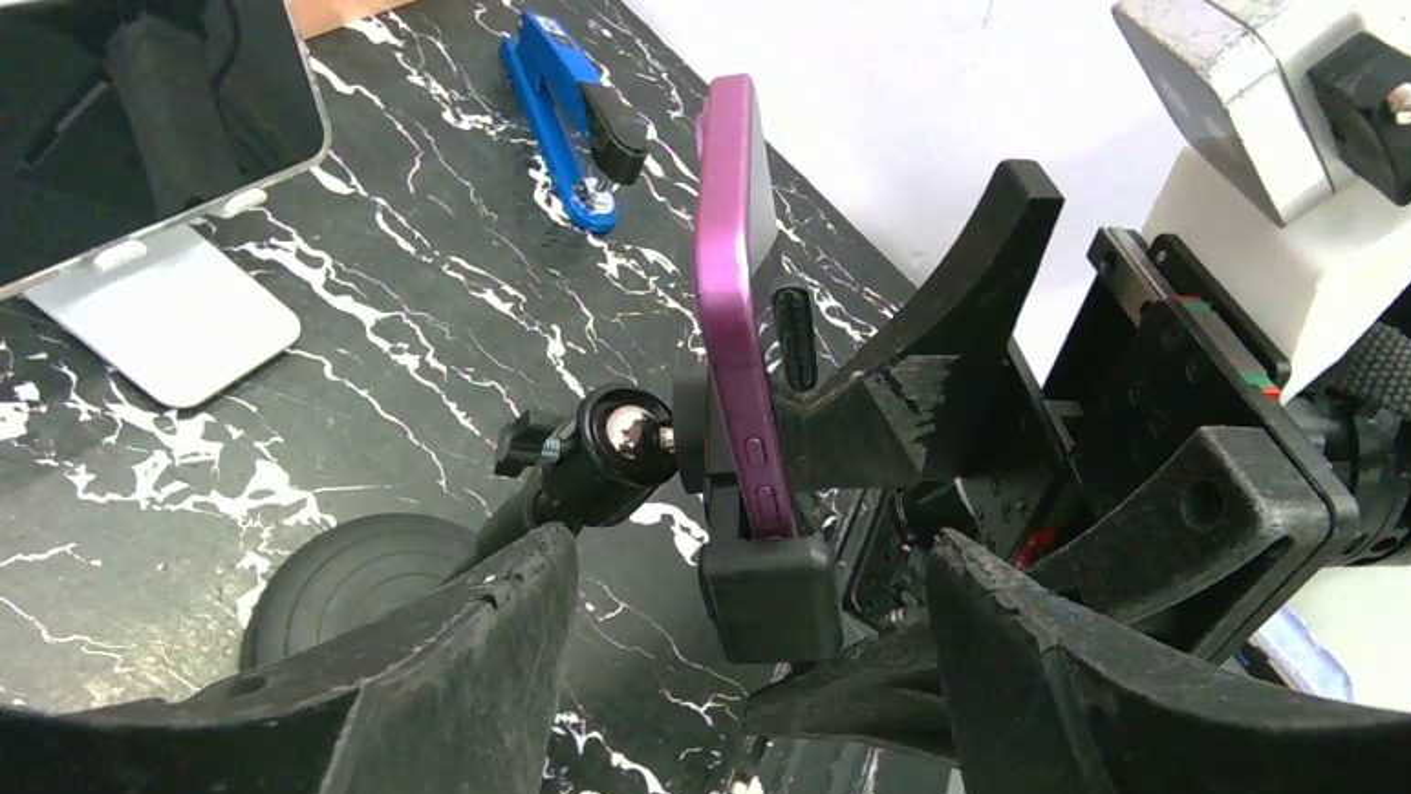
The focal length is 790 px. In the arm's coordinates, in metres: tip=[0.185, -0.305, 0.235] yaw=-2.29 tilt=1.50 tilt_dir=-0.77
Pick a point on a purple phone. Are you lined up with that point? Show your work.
Purple phone: pixel (729, 288)
Going straight down, the gripper lands at: (749, 540)
Error right in the picture ≈ -0.032 m
Error up in the picture ≈ 0.016 m
Picture right, in the arm's axes = (cos(yaw), sin(yaw)) = (cos(-2.29), sin(-2.29)) = (-0.659, -0.752)
Picture up, in the arm's axes = (-sin(yaw), cos(yaw)) = (0.752, -0.659)
Move = error right × picture right + error up × picture up = -0.032 × (-0.659, -0.752) + 0.016 × (0.752, -0.659) = (0.033, 0.014) m
Goal = tip + move = (0.185, -0.305) + (0.033, 0.014) = (0.218, -0.291) m
Length of the move = √(0.033² + 0.014²) = 0.036 m
Lined up (within 0.02 m)? 0.036 ≥ 0.02, so no
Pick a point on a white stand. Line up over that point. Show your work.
White stand: pixel (158, 302)
Going straight down, the gripper lands at: (749, 540)
Error right in the picture ≈ -0.140 m
Error up in the picture ≈ 0.157 m
Picture right, in the arm's axes = (cos(yaw), sin(yaw)) = (cos(-2.29), sin(-2.29)) = (-0.659, -0.752)
Picture up, in the arm's axes = (-sin(yaw), cos(yaw)) = (0.752, -0.659)
Move = error right × picture right + error up × picture up = -0.140 × (-0.659, -0.752) + 0.157 × (0.752, -0.659) = (0.210, 0.002) m
Goal = tip + move = (0.185, -0.305) + (0.210, 0.002) = (0.395, -0.303) m
Length of the move = √(0.210² + 0.002²) = 0.210 m
Lined up before moving (within 0.02 m)? 0.210 ≥ 0.02, so no
